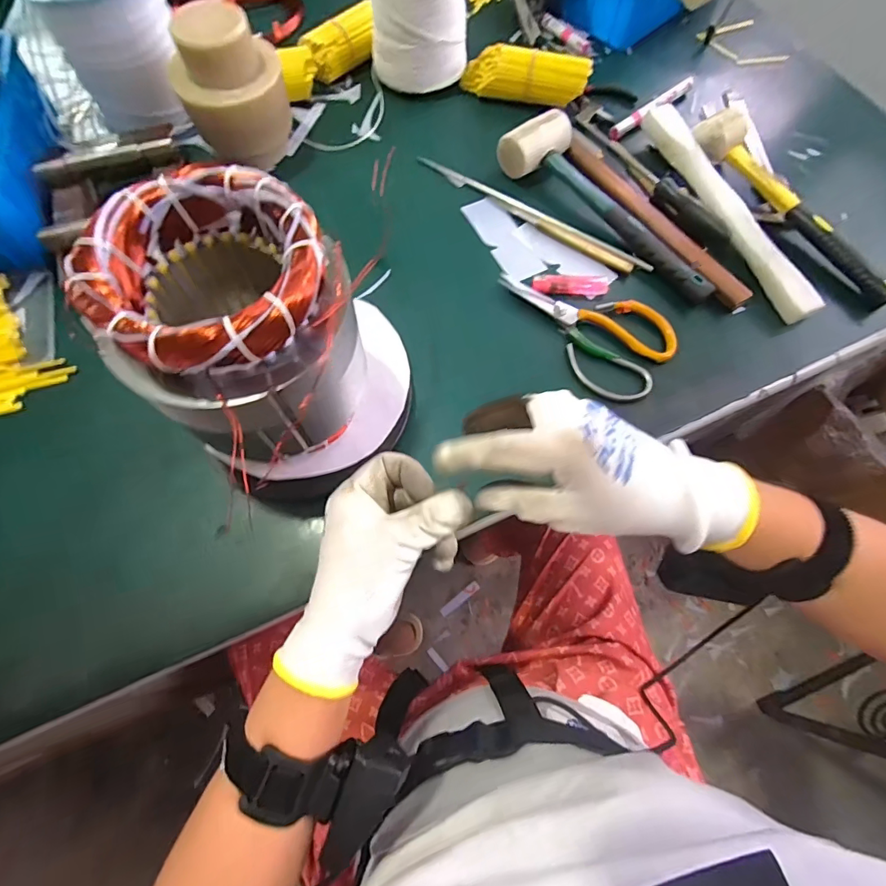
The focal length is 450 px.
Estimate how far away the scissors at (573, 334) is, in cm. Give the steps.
Edge pixels: (504, 287), (667, 321)
Real size across the view ~ 16.9 cm
Apparent size = sqrt((667 - 504)**2 + (321 - 287)**2) = 167 px
Distance = focal length * real size / apparent size = 450 * 16.9 / 167 = 45.5 cm
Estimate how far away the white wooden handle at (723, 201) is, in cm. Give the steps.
Edge pixels: (652, 109), (808, 317)
Real size across the view ~ 28.9 cm
Apparent size = sqrt((808 - 652)**2 + (317 - 109)**2) = 260 px
Distance = focal length * real size / apparent size = 450 * 28.9 / 260 = 50.0 cm
